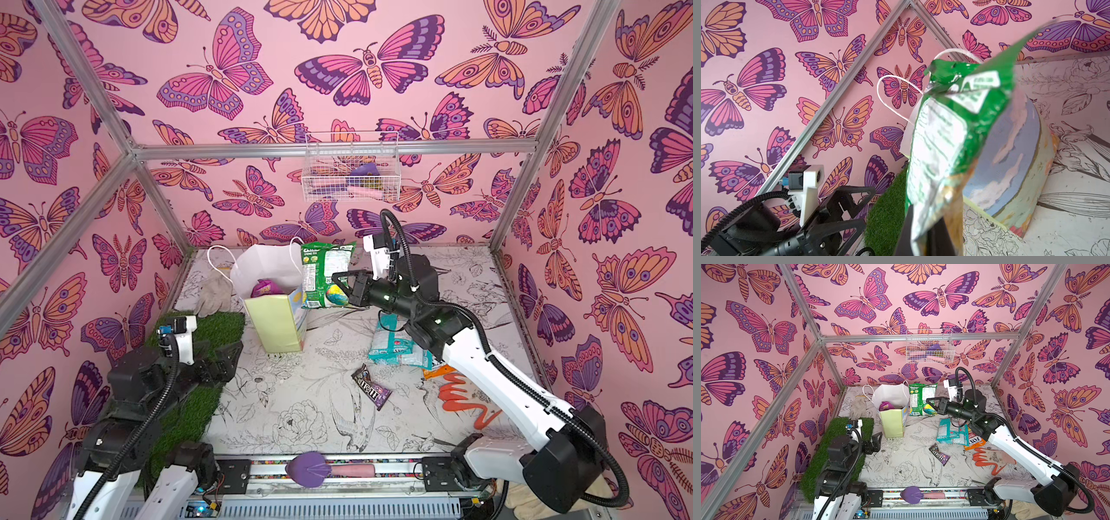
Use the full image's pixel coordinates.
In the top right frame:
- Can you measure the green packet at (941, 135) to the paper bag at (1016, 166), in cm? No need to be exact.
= 24
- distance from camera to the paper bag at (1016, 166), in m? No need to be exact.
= 0.26
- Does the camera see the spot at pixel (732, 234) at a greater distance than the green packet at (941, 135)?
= yes
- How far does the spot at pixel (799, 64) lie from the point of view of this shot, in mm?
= 604
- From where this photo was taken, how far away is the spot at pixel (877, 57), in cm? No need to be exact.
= 68
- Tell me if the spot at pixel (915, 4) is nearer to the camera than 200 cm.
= yes
